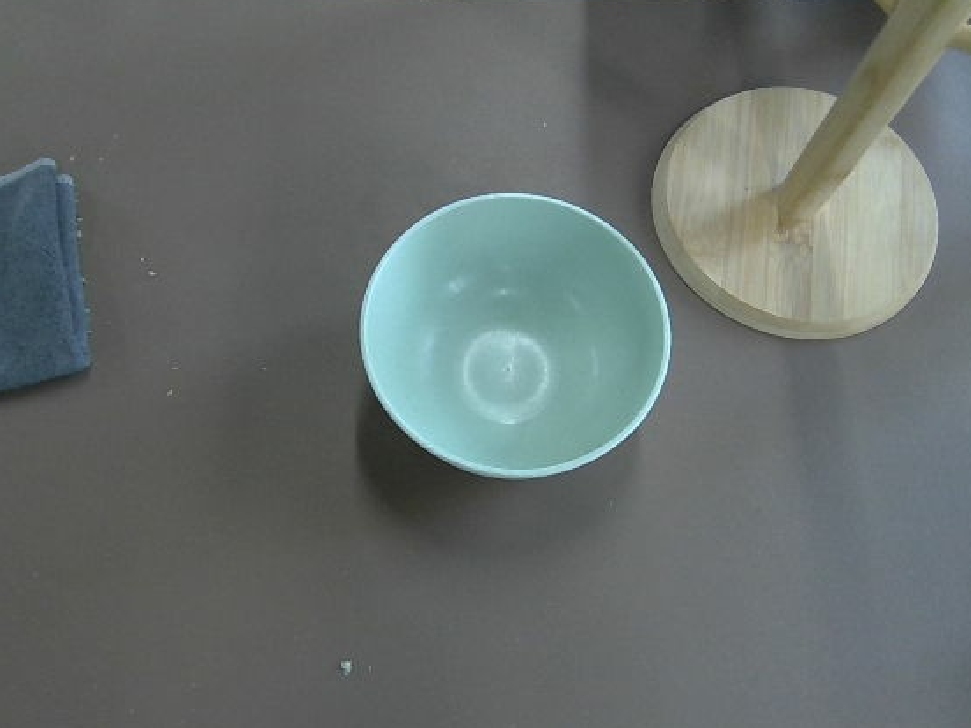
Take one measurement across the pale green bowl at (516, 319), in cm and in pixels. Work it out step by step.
True size ≈ 13.3 cm
Opposite edges: (361, 335), (669, 335)
Apparent size = 669 − 361 = 308 px
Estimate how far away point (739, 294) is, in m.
0.410
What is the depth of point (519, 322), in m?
0.398
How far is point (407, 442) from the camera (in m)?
0.392
